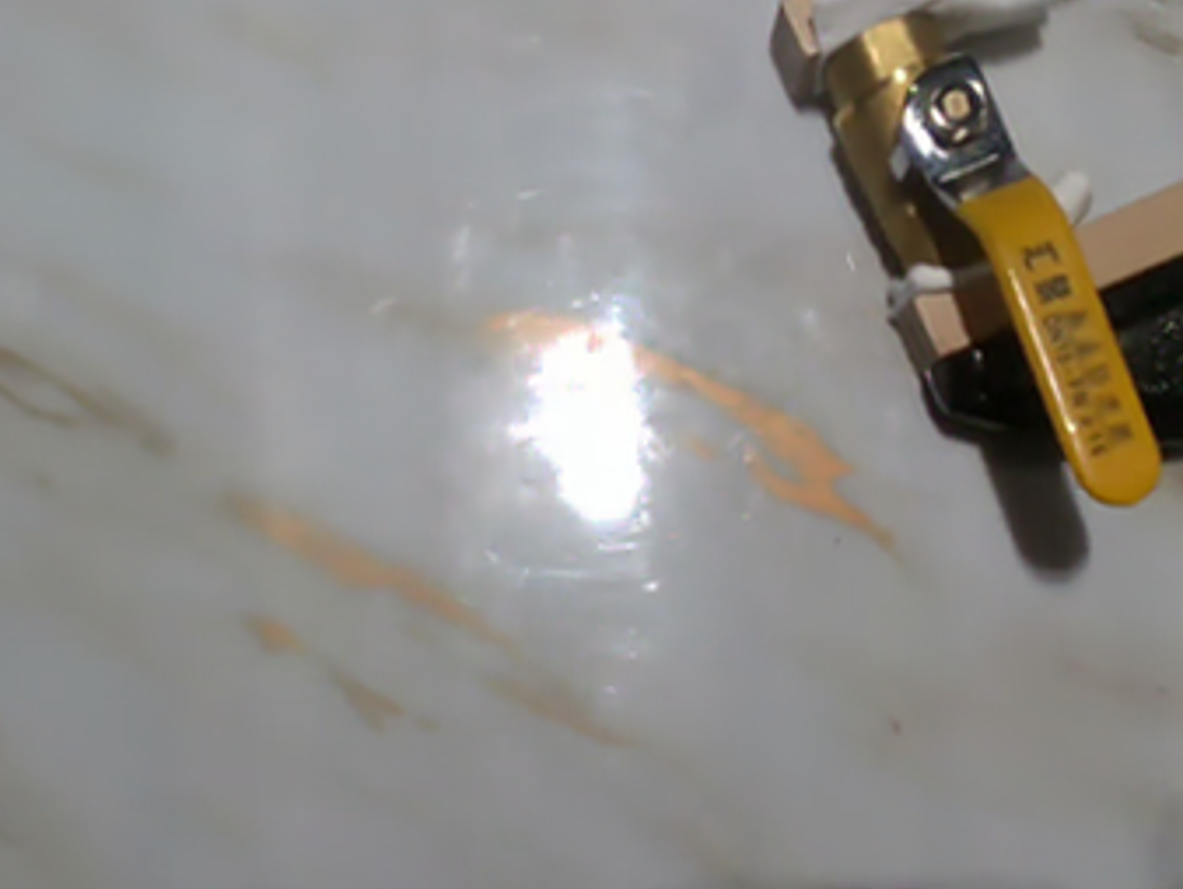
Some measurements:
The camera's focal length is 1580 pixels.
the yellow lever len = 0.07 metres
depth of the yellow lever = 0.31 metres
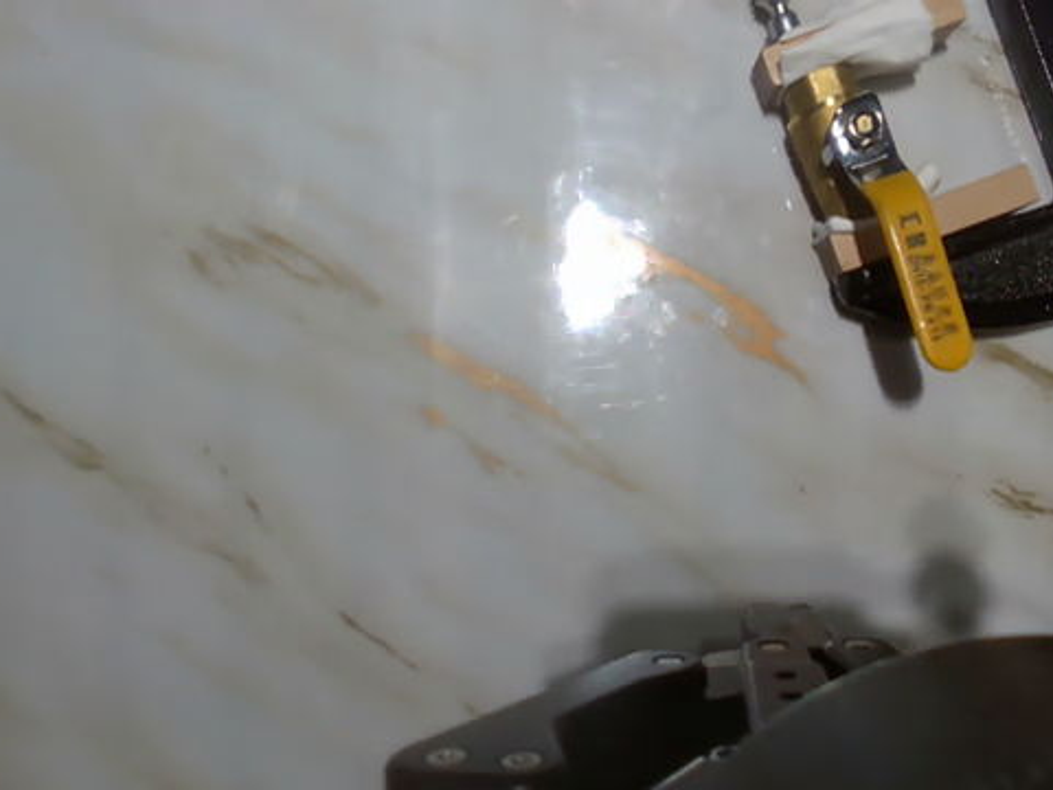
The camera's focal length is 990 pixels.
depth of the yellow lever at (896,196) = 0.33 metres
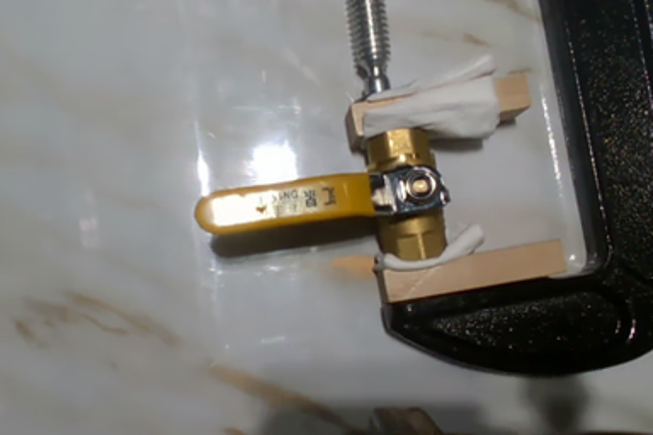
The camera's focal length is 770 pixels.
depth of the yellow lever = 0.28 metres
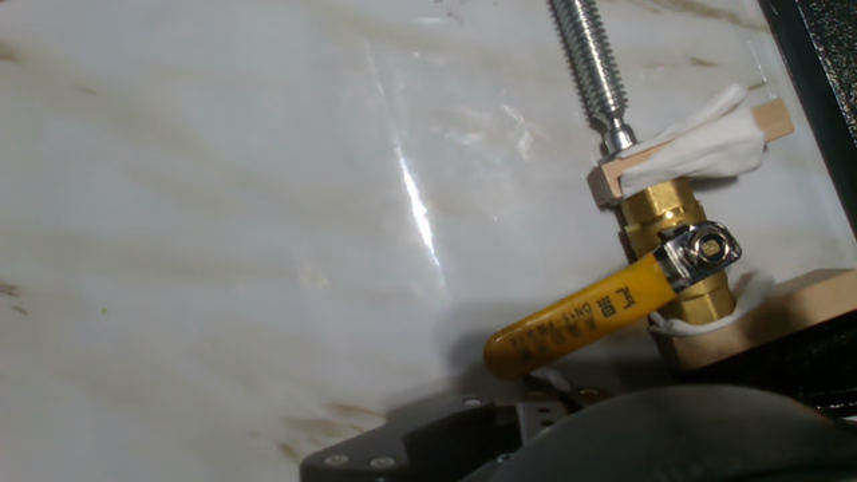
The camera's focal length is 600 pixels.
depth of the yellow lever at (603,308) = 0.23 metres
